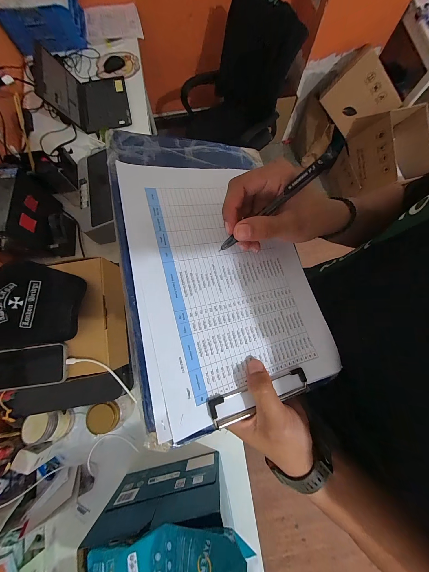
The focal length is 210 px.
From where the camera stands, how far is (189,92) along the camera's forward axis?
4.110 feet

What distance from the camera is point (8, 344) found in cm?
42.8

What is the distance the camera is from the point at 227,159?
31.3cm

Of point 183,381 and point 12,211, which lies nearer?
point 183,381

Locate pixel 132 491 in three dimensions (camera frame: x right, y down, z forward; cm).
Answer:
(-21.9, 55.0, 56.8)

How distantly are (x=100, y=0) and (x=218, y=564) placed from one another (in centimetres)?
236.0

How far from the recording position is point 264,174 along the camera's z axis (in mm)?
212

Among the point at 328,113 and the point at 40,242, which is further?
the point at 328,113

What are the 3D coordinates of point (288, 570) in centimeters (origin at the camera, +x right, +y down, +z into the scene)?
(39.8, 153.0, 114.0)

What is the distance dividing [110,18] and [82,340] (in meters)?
1.789

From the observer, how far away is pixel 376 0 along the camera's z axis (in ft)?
3.569

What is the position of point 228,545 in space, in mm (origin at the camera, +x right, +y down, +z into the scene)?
(25, 480, 392)

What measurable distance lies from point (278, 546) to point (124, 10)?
308.3 centimetres

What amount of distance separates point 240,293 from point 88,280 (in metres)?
0.384

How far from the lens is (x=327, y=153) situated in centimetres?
147.9

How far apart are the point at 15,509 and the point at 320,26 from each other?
7.755 feet

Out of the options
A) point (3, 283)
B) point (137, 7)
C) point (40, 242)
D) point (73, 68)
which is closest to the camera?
point (3, 283)

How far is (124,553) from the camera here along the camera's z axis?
0.427m

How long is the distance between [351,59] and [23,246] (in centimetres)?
207.2

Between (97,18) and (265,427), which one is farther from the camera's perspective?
(97,18)

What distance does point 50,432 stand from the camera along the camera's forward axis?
1.893 ft

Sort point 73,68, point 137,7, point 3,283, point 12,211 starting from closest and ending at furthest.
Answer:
point 3,283 → point 12,211 → point 73,68 → point 137,7

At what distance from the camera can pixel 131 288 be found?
8.44 inches
